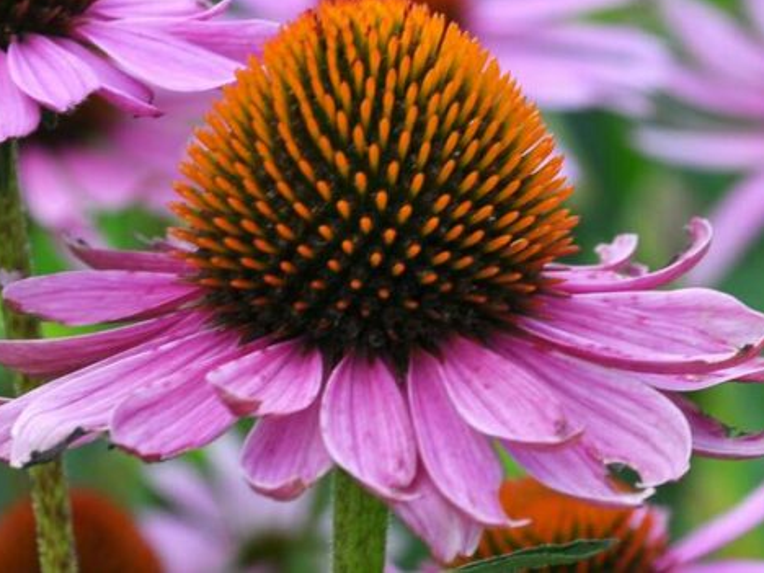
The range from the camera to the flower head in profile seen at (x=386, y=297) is 27.6 centimeters.
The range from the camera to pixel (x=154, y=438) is 25.5 centimeters.
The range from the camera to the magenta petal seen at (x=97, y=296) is 27.5 centimeters.
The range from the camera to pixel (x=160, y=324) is 28.0 centimeters.
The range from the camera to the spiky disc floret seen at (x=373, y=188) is 28.3 centimeters.
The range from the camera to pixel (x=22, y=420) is 25.2 centimeters.
